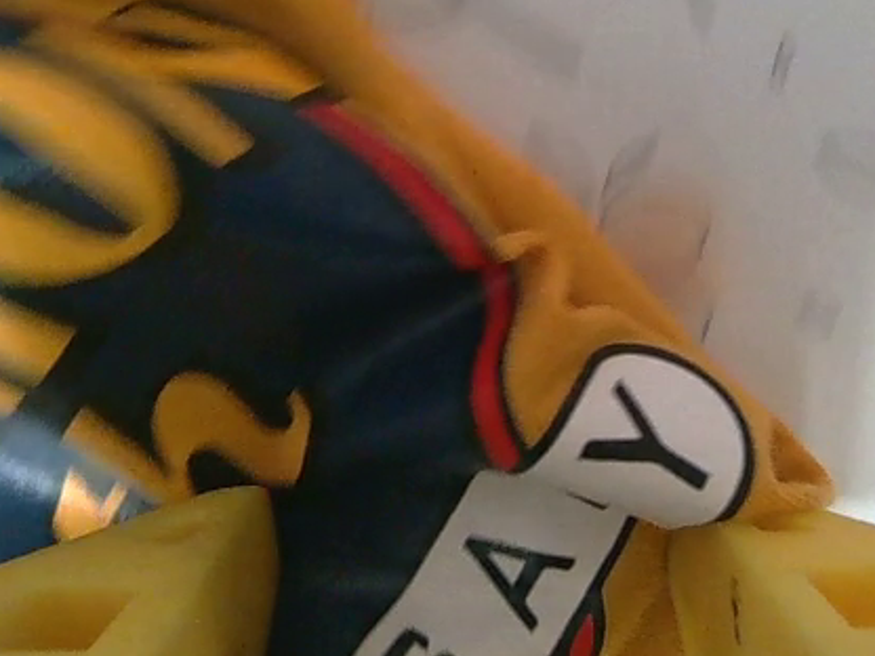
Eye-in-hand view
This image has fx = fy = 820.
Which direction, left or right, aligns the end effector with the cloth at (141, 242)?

left

